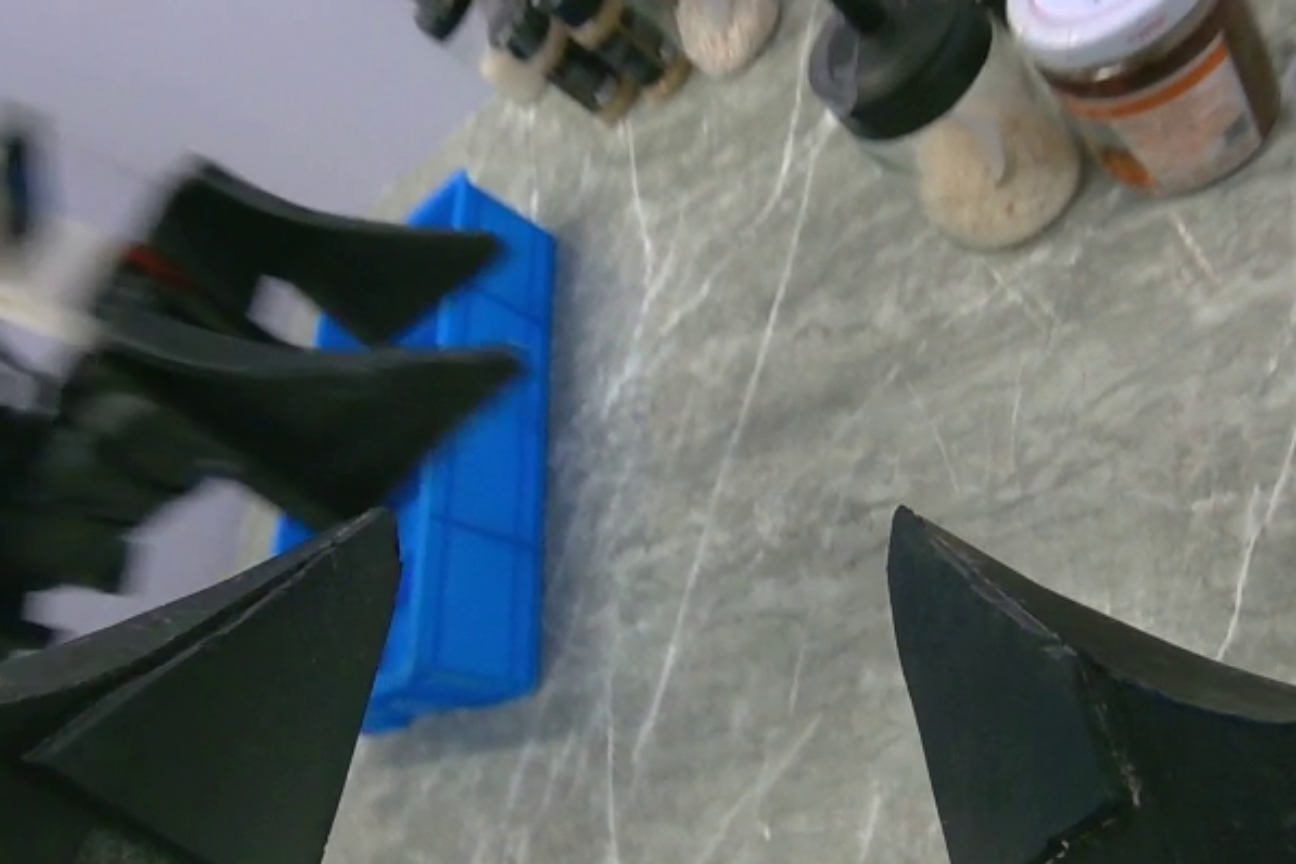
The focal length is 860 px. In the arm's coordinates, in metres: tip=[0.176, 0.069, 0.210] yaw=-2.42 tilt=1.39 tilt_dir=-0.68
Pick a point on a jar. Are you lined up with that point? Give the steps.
Jar: pixel (1132, 14)
Spot straight below the gripper: (1092, 681)
Gap right in the image: about 0.080 m
Gap up in the image: about 0.172 m
Image right, in the arm's axes = (cos(yaw), sin(yaw)) = (cos(-2.42), sin(-2.42)) = (-0.751, -0.661)
Image up, in the arm's axes = (-sin(yaw), cos(yaw)) = (0.661, -0.751)
Move = gap right * image right + gap up * image up = 0.080 * (-0.751, -0.661) + 0.172 * (0.661, -0.751) = (0.054, -0.182) m
New position = tip + move = (0.176, 0.069) + (0.054, -0.182) = (0.230, -0.113) m
Distance to move = sqrt(0.054^2 + (-0.182)^2) = 0.190 m
Lined up (within 0.02 m)? 0.190 >= 0.02, so no
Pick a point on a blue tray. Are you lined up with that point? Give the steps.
Blue tray: pixel (469, 513)
Spot straight below the gripper: (1092, 681)
Gap right in the image: about -0.294 m
Gap up in the image: about 0.117 m
Image right, in the arm's axes = (cos(yaw), sin(yaw)) = (cos(-2.42), sin(-2.42)) = (-0.751, -0.661)
Image up, in the arm's axes = (-sin(yaw), cos(yaw)) = (0.661, -0.751)
Move = gap right * image right + gap up * image up = -0.294 * (-0.751, -0.661) + 0.117 * (0.661, -0.751) = (0.298, 0.106) m
New position = tip + move = (0.176, 0.069) + (0.298, 0.106) = (0.474, 0.175) m
Distance to move = sqrt(0.298^2 + 0.106^2) = 0.316 m
Lined up (within 0.02 m)? 0.316 >= 0.02, so no
